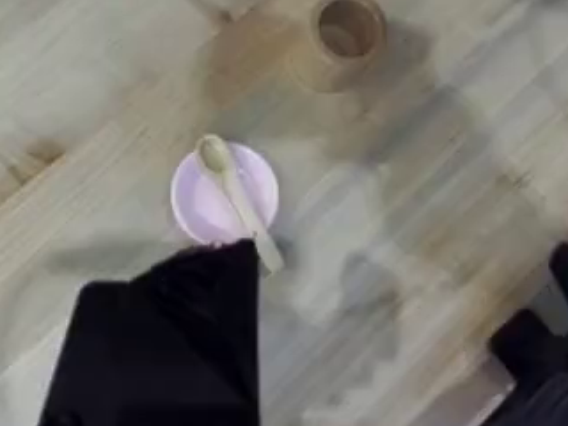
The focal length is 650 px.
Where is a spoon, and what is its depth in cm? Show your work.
Position in the image: (215, 157)
Edges: (205, 138), (273, 273)
Span in pixels = √((273 − 205)² + (273 − 138)²) = 151 px
Real span ≈ 10.9 cm
Depth = focal length × real span ÷ span in pixels = 650 × 10.9 ÷ 151 = 46.9 cm
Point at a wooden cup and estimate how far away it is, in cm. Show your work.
Position in the image: (341, 43)
Edges: (297, 79), (374, 2)
Span in pixels = √((374 − 297)² + (79 − 2)²) = 109 px
Real span ≈ 7.8 cm
Depth = focal length × real span ÷ span in pixels = 650 × 7.8 ÷ 109 = 46.5 cm
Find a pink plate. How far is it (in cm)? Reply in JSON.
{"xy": [206, 219], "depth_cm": 47.3}
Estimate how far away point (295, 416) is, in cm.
47.3
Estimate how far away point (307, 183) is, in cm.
49.4
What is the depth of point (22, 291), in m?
0.452
